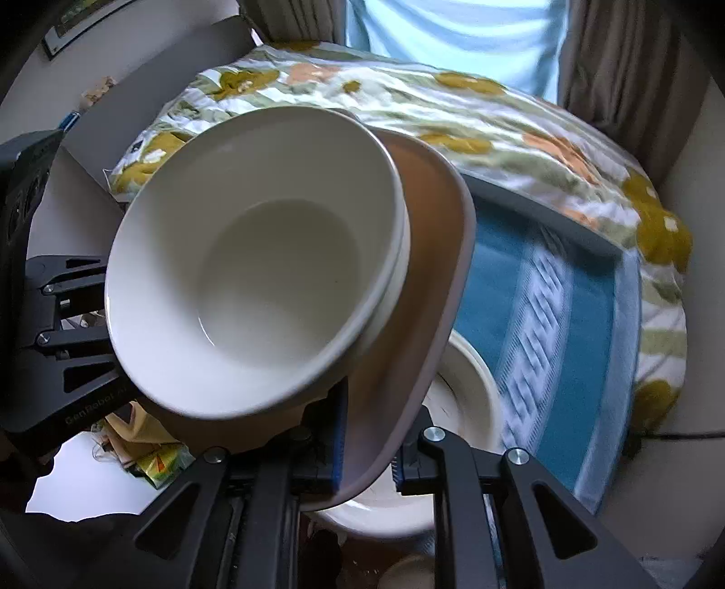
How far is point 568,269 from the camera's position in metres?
0.27

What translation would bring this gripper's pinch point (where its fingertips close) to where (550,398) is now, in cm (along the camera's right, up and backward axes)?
(18.6, -5.3, -9.3)

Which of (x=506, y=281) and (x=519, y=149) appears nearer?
(x=506, y=281)

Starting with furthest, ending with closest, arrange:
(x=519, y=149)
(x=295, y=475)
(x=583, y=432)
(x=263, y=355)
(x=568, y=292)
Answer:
(x=519, y=149) → (x=568, y=292) → (x=583, y=432) → (x=263, y=355) → (x=295, y=475)

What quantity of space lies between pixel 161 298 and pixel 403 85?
1.00 meters

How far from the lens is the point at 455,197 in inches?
3.37

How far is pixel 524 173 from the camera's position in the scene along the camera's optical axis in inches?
20.12

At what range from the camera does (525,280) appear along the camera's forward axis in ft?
0.89

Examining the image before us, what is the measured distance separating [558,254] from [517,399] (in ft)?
0.62

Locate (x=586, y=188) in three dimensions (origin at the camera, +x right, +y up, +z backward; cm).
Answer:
(60.0, 32.5, -51.4)

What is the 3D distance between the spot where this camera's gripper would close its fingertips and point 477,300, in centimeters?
18.8

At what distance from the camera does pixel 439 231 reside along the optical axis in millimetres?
91

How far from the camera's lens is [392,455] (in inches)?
2.83

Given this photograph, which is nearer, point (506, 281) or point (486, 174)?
point (506, 281)

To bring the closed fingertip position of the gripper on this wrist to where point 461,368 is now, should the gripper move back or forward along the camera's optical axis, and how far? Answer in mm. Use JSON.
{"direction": "forward", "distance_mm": 82}

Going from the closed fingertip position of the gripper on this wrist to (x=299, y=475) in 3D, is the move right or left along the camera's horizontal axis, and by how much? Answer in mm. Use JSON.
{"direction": "left", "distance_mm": 19}

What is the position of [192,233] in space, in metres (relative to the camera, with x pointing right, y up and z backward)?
(-0.087, 0.039, -0.119)

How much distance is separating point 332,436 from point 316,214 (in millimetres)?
99

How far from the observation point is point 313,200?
5.04 inches

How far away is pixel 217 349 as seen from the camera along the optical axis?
112 millimetres

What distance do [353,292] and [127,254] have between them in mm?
103

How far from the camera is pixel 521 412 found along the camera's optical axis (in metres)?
0.22

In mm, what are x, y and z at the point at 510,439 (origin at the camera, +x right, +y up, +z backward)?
(138, -122, -214)

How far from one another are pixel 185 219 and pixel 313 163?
69 mm

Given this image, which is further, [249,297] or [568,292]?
[568,292]

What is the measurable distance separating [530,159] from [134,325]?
740 millimetres

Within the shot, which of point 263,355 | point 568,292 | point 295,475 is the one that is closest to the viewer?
point 295,475
